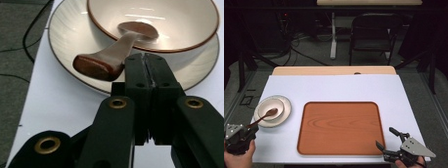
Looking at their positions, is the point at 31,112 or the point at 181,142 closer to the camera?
the point at 181,142

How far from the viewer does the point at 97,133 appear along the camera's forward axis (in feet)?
0.203

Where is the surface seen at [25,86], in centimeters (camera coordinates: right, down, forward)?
(-38.1, 0.9, 98.2)

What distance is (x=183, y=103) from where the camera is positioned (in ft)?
0.239

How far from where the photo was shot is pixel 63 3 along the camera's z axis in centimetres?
23.9

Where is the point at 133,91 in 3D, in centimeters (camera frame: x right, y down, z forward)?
(0.8, 0.3, 8.2)

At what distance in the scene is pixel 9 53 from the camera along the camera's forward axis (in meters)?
1.094

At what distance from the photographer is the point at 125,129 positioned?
6.3 cm

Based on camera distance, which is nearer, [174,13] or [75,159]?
[75,159]

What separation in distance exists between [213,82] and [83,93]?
0.443 feet

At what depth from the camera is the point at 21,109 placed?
3.013 feet

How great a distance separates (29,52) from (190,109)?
1137 mm

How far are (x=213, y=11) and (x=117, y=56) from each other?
12.1 centimetres

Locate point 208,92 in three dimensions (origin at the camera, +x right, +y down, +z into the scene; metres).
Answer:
(0.098, 0.009, 0.210)

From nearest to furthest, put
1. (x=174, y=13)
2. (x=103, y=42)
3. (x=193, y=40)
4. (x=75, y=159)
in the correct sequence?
(x=75, y=159)
(x=103, y=42)
(x=193, y=40)
(x=174, y=13)

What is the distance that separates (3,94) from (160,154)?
3.069 ft

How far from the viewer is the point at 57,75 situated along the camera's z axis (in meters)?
0.216

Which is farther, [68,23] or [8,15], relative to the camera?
[8,15]

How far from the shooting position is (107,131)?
62mm

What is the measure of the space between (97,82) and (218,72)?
13.6cm

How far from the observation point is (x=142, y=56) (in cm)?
12.1

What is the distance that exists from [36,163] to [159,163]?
134mm

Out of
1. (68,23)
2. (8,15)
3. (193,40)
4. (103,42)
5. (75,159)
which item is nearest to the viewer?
(75,159)
